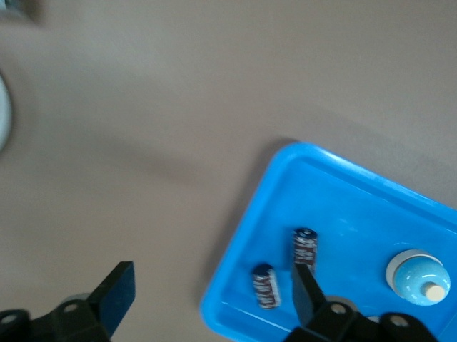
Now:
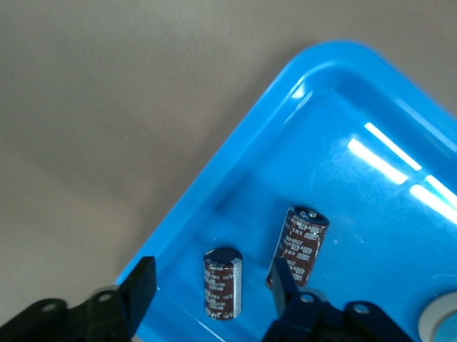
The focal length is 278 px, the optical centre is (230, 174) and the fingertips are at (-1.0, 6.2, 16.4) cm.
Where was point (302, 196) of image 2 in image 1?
[298, 222]
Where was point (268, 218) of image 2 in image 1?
[281, 239]
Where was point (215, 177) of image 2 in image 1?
[247, 226]
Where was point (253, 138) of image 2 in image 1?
[265, 200]
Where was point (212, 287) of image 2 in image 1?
[261, 290]
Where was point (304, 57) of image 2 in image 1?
[281, 152]
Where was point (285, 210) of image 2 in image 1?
[291, 233]
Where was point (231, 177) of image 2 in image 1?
[256, 223]
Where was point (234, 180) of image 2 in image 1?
[257, 224]
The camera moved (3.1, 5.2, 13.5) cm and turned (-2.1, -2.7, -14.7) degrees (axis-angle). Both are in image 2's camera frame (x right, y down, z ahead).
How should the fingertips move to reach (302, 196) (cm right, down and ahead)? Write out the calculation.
Match in image 1: (298, 222)
Lens distortion: small
With the camera's turn undone = (298, 222) rotated by (2.1, 2.7, 14.7) degrees = (298, 230)
Parallax in y = 230 - 196 = 34 px
Pixels from centre = 230 - 174 = 56 px
Depth = (focal length * move down - pixels from centre * move ahead) / parallax = (278 * 5.2 - 56 * 13.5) / 34 = (1445.6 - 756) / 34 = 689.6 / 34 = 20.3 cm
Right of the camera = (x - centre x) * depth / focal length = (302 - 230) * 20.3 / 278 = 5.3 cm
Down from the camera = (y - centre y) * depth / focal length = (196 - 174) * 20.3 / 278 = 1.6 cm
From the fingertips = (right, down, depth) - fingertips = (5.3, 1.6, 20.3) - (-1.0, 6.2, 16.4) = (6.3, -4.6, 3.9) cm
Between the fingers? no
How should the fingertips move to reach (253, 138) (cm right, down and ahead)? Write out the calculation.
Match in image 1: (265, 200)
Lens distortion: small
With the camera's turn undone = (265, 200) rotated by (2.1, 2.7, 14.7) degrees = (272, 200)
Parallax in y = 200 - 138 = 62 px
Pixels from centre = 200 - 174 = 26 px
Depth = (focal length * move down - pixels from centre * move ahead) / parallax = (278 * 5.2 - 26 * 13.5) / 62 = (1445.6 - 351) / 62 = 1094.6 / 62 = 17.7 cm
Right of the camera = (x - centre x) * depth / focal length = (253 - 230) * 17.7 / 278 = 1.5 cm
Down from the camera = (y - centre y) * depth / focal length = (138 - 174) * 17.7 / 278 = -2.3 cm
From the fingertips = (right, down, depth) - fingertips = (1.5, -2.3, 17.7) - (-1.0, 6.2, 16.4) = (2.5, -8.5, 1.3) cm
Between the fingers? no
